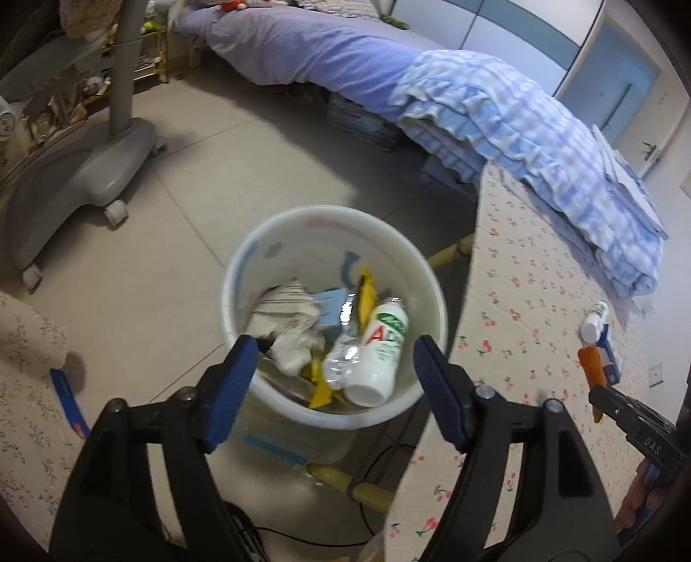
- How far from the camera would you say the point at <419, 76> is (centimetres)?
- 41.0 centimeters
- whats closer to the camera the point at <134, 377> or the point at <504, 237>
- the point at <504, 237>
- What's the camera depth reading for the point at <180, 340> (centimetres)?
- 42.3 centimeters
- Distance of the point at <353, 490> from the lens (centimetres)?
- 24.5 centimeters
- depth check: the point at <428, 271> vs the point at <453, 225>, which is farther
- the point at <453, 225>
